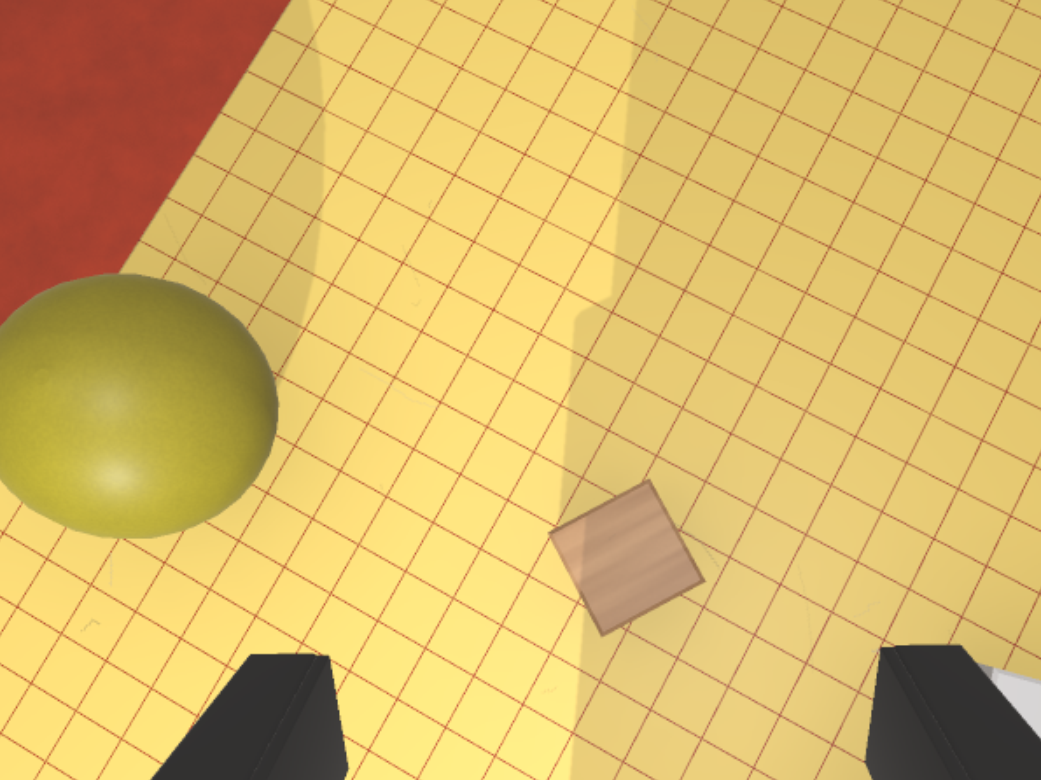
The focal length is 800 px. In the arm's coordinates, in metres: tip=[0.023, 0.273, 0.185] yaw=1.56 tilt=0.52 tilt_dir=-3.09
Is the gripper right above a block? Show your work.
Block: pixel (625, 557)
Spot straight below the gripper: (618, 638)
Offset right in the image ≈ 0.002 m
Offset up in the image ≈ 0.018 m
Image right, in the arm's axes = (cos(yaw), sin(yaw)) = (cos(1.56), sin(1.56)) = (0.011, 1.000)
Image up, in the arm's axes = (-sin(yaw), cos(yaw)) = (-1.000, 0.011)
Move = offset right * image right + offset up * image up = 0.002 * (0.011, 1.000) + 0.018 * (-1.000, 0.011) = (-0.018, 0.002) m
Goal = tip + move = (0.023, 0.273) + (-0.018, 0.002) = (0.005, 0.275) m
Length of the move = sqrt((-0.018)^2 + 0.002^2) = 0.018 m
Lined up (within 0.02 m)? 0.018 < 0.02, so yes
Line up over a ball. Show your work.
Ball: pixel (125, 406)
Spot straight below the gripper: (618, 638)
Offset right in the image ≈ -0.090 m
Offset up in the image ≈ 0.047 m
Image right, in the arm's axes = (cos(yaw), sin(yaw)) = (cos(1.56), sin(1.56)) = (0.011, 1.000)
Image up, in the arm's axes = (-sin(yaw), cos(yaw)) = (-1.000, 0.011)
Move = offset right * image right + offset up * image up = -0.090 * (0.011, 1.000) + 0.047 * (-1.000, 0.011) = (-0.048, -0.089) m
Goal = tip + move = (0.023, 0.273) + (-0.048, -0.089) = (-0.025, 0.184) m
Length of the move = sqrt((-0.048)^2 + (-0.089)^2) = 0.101 m
Lined up already (within 0.02 m)? 0.101 >= 0.02, so no
